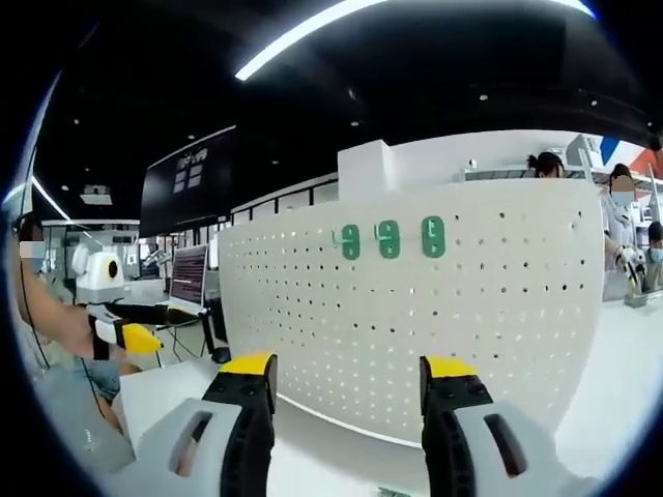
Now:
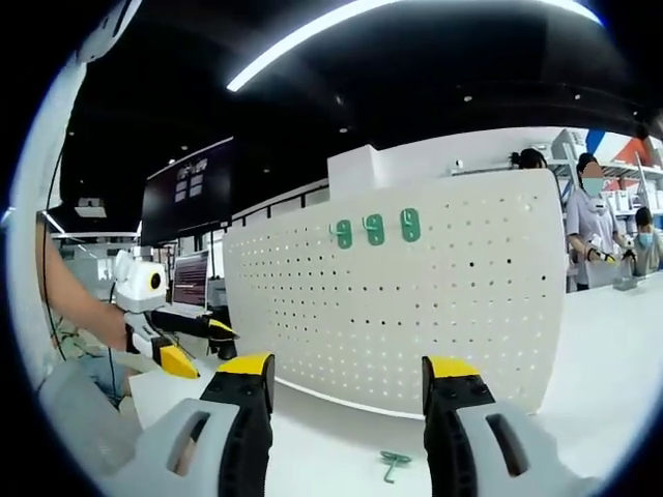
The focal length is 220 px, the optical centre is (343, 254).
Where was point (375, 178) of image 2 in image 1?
[386, 175]
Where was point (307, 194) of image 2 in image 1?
[315, 187]
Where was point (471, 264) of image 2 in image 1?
[500, 287]
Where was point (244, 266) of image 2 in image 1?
[239, 269]
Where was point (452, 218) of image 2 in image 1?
[482, 232]
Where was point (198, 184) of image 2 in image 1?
[197, 175]
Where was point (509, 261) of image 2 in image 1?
[542, 283]
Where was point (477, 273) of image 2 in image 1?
[505, 297]
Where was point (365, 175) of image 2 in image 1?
[375, 171]
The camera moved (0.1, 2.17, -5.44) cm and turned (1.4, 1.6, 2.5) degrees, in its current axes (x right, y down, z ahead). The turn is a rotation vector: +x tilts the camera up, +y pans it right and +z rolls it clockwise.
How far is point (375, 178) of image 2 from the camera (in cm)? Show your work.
In image 1: (386, 175)
Lens distortion: small
Without the rotation = (386, 175) rotated by (-1.4, -1.6, -2.5) degrees = (376, 180)
Disparity in y = 180 − 178 = 2 px, too small to triangulate
Depth ≈ 276.2 cm
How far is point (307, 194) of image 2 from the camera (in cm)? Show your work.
In image 1: (315, 187)
Lens distortion: small
Without the rotation = (315, 187) rotated by (-1.4, -1.6, -2.5) degrees = (306, 194)
Disparity in x = 306 − 307 = -1 px, too small to triangulate
Depth ≈ 410.2 cm
